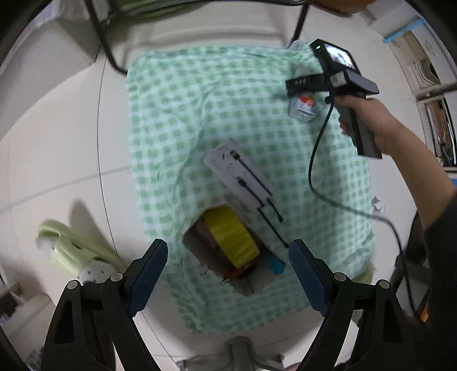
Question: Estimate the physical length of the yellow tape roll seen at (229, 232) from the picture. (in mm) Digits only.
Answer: 91

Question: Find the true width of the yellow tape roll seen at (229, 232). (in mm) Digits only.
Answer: 41

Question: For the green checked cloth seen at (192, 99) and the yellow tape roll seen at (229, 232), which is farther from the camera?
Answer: green checked cloth

